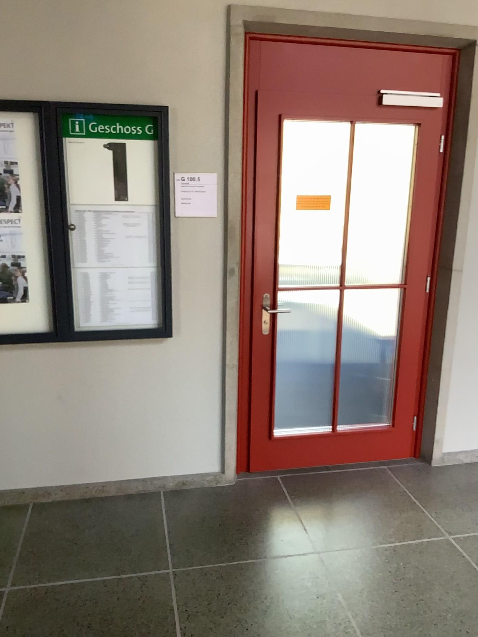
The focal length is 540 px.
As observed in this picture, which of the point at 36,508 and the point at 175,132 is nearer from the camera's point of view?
the point at 175,132

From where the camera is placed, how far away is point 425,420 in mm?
3326

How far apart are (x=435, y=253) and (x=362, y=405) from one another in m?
0.98

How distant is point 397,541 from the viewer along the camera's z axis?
2.59 meters

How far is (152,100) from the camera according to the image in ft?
8.36

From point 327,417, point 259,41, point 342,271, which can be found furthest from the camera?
point 327,417

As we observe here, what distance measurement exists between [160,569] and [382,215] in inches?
83.7

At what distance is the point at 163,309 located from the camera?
9.15 feet

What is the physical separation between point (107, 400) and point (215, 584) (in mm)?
1077

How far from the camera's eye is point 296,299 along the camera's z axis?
9.77ft

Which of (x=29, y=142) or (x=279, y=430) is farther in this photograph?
(x=279, y=430)

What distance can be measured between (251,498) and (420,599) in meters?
0.99

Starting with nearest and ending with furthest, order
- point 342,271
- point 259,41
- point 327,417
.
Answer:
point 259,41 < point 342,271 < point 327,417

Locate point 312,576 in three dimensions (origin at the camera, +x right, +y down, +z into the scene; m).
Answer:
(0.32, 1.12, 2.35)

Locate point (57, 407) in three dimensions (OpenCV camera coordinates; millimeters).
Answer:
(-946, 464, 2814)

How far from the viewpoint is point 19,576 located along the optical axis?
2.31m

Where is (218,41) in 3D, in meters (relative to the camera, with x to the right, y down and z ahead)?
(-0.10, -1.31, 2.55)

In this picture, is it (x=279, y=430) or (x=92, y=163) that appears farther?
(x=279, y=430)

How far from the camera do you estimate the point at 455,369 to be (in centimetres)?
319

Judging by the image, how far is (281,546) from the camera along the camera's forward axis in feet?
8.33

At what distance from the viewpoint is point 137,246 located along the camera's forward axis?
2.70 meters

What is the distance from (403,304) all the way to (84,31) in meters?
2.17

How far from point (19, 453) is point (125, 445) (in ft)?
1.79
